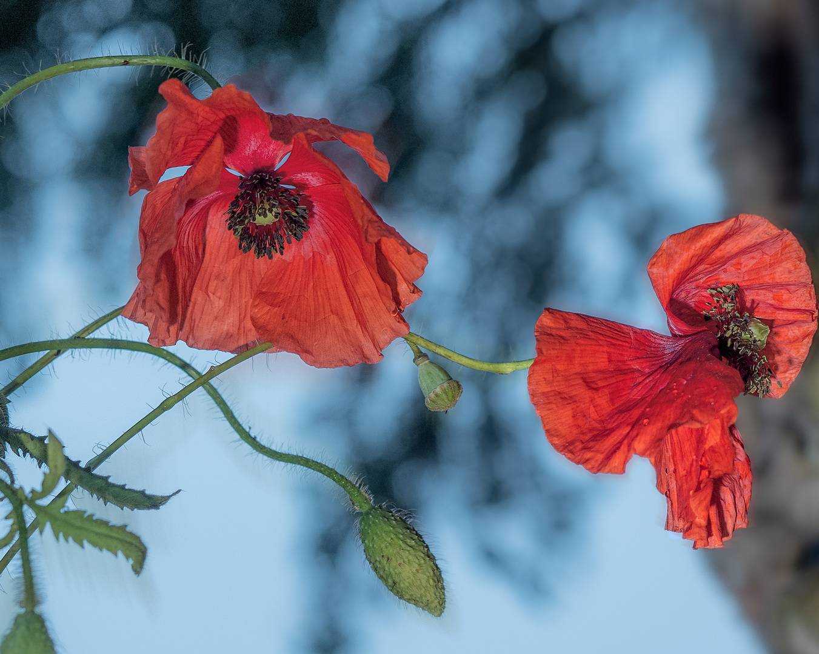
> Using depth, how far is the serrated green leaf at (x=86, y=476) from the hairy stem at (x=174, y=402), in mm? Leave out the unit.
20
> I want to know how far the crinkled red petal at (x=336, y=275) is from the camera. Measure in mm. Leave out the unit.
151
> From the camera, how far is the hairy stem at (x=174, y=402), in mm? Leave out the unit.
147
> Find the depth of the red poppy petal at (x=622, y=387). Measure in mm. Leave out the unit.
141
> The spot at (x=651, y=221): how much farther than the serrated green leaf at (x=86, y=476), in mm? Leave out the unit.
53
